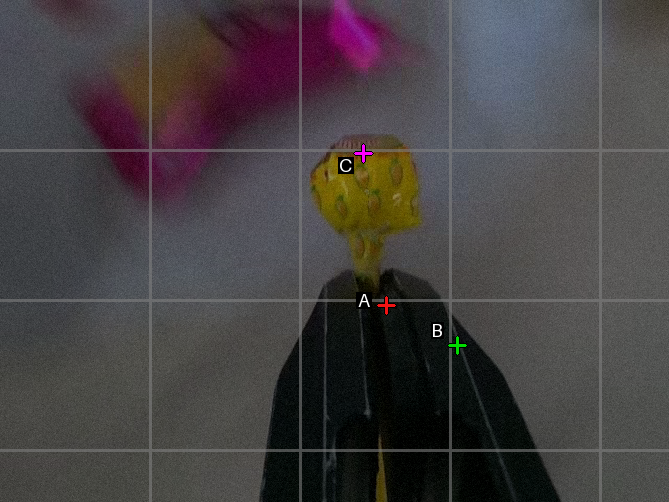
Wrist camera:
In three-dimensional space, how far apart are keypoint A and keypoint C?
I get 0.036 m.
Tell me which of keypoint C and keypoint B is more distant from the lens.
Keypoint C is more distant.
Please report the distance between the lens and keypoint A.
The depth is 0.077 m.
